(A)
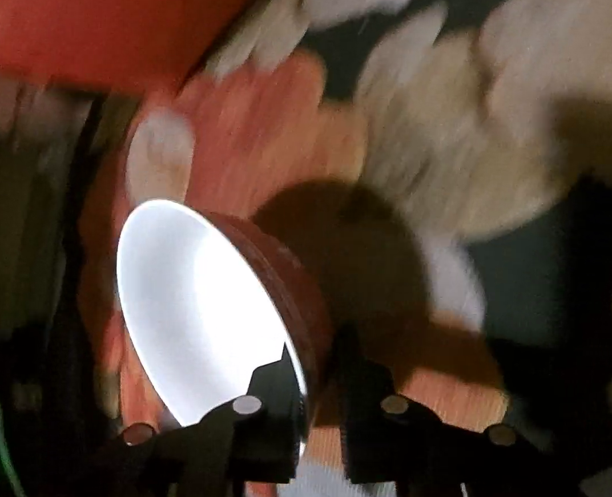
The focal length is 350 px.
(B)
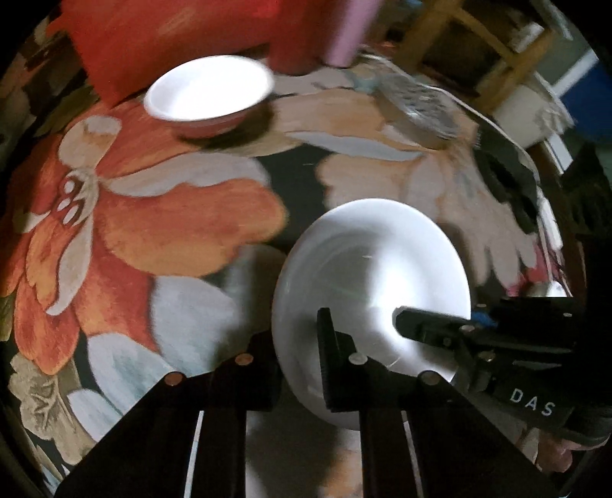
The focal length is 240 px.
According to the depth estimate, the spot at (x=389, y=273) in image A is 0.121m from the camera.
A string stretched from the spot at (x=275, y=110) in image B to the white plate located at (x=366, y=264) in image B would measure 0.189m.
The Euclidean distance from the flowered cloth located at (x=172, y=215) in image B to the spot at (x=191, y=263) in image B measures 0.043m.
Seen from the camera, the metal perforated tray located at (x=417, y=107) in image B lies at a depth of 0.229m.
